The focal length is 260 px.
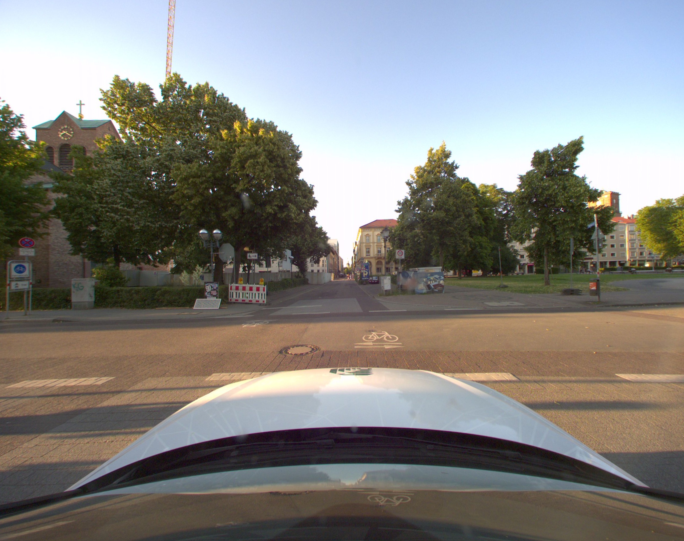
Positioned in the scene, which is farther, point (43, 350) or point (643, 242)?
point (643, 242)

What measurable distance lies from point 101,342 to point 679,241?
360 feet

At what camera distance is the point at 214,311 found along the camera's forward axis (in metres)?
11.8

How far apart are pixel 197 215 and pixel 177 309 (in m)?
5.33

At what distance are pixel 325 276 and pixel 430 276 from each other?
3547 centimetres

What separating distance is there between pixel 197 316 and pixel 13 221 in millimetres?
33118

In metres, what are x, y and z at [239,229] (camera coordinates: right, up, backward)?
(-7.27, 2.84, -18.49)

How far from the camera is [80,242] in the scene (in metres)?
29.0

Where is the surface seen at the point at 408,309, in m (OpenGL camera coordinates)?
(2.71, -1.55, -10.48)

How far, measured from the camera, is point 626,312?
843 cm

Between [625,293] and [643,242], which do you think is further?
[643,242]

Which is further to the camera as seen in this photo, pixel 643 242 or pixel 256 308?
pixel 643 242

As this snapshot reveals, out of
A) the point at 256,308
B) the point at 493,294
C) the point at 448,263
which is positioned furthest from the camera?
the point at 448,263

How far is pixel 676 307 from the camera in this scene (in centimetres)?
908

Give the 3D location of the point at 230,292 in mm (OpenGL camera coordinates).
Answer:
(-6549, -1294, -15402)

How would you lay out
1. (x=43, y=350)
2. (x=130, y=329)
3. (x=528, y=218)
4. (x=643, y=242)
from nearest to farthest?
(x=43, y=350), (x=130, y=329), (x=528, y=218), (x=643, y=242)

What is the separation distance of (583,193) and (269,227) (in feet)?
60.5

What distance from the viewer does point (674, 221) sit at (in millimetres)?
64321

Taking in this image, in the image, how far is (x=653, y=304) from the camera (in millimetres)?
10290

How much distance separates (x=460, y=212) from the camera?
88.4 ft

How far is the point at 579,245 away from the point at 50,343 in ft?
81.6

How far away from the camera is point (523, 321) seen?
278 inches

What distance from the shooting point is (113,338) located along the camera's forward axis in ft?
22.2
